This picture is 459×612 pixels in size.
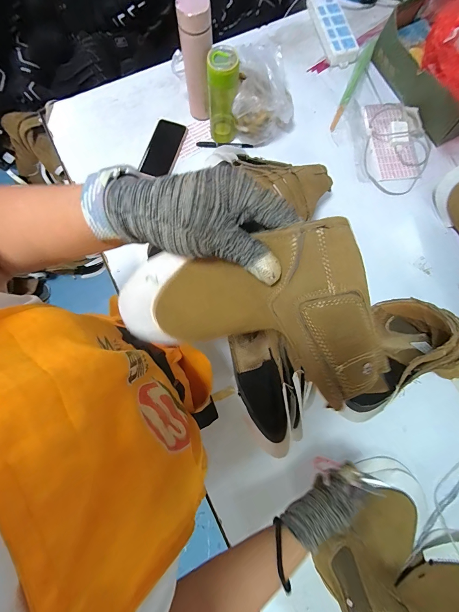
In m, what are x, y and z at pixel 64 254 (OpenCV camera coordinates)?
(-0.157, -0.049, 0.271)

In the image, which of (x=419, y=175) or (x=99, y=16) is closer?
(x=419, y=175)

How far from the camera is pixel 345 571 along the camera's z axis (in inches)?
17.76

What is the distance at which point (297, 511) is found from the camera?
0.389 m

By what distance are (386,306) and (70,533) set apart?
0.612 m

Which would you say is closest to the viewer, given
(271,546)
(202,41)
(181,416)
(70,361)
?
(70,361)

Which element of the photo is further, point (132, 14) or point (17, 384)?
point (132, 14)

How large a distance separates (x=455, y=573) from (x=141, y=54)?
1.923 meters

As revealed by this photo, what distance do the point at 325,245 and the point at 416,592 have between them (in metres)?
0.669

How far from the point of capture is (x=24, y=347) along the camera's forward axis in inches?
8.27

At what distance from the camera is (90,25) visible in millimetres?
1284

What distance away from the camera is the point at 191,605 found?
1.081 feet

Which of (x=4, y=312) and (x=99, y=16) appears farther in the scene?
(x=99, y=16)

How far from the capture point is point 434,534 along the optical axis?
558mm

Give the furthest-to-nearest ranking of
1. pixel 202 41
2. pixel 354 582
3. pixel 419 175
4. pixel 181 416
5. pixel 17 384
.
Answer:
pixel 419 175 > pixel 202 41 > pixel 354 582 > pixel 181 416 > pixel 17 384

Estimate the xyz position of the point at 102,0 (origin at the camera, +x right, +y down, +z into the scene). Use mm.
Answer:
(-563, -1354, 1263)

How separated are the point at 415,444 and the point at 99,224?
70.8cm

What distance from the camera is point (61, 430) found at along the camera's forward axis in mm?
192

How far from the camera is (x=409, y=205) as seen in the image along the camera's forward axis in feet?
2.350

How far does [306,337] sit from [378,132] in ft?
2.560

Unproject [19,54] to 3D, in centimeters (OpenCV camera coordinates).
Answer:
(-89.2, -106.9, 121.1)

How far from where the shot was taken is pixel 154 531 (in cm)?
22.0

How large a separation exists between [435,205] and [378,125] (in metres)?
0.261
